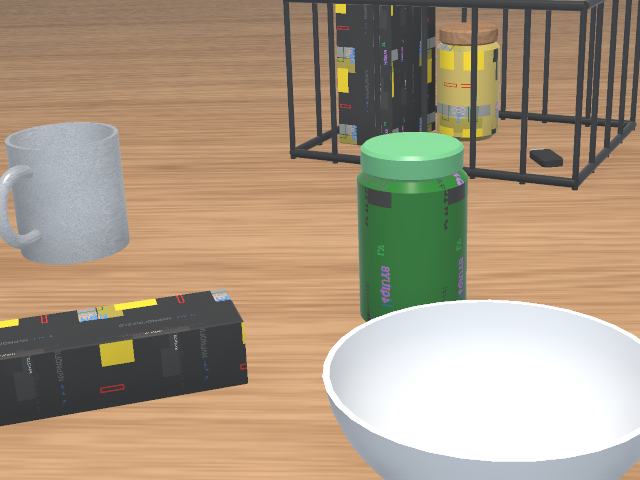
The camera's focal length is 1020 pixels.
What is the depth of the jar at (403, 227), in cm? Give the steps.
Actual span: about 6.3 cm
Opposite edges: (358, 227), (466, 227)
Span in the image = 466 - 358 = 108 px
Distance = focal length * actual span / span in the image = 1020 * 6.3 / 108 = 59.5 cm
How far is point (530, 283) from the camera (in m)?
0.683
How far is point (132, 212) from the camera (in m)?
0.857
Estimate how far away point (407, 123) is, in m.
1.028
